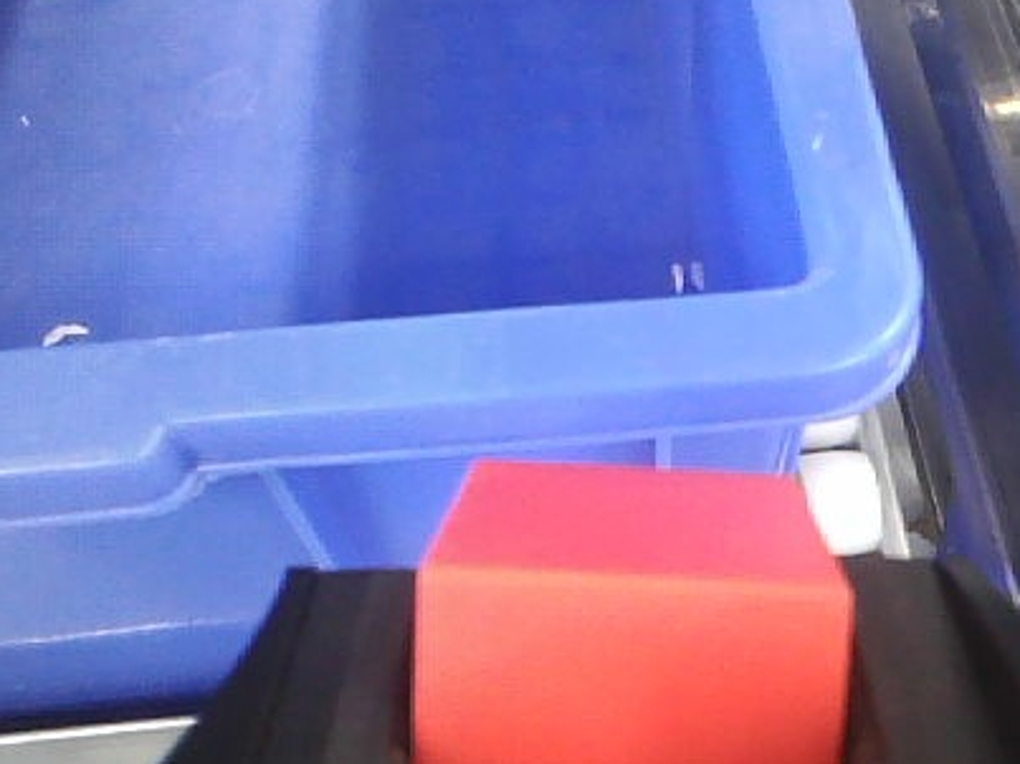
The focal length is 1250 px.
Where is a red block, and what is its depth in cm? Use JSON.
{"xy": [636, 631], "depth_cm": 9.2}
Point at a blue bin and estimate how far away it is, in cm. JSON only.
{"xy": [322, 125], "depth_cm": 45.0}
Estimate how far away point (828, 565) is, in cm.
9.7
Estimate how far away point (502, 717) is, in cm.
9.3
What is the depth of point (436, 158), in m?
0.44
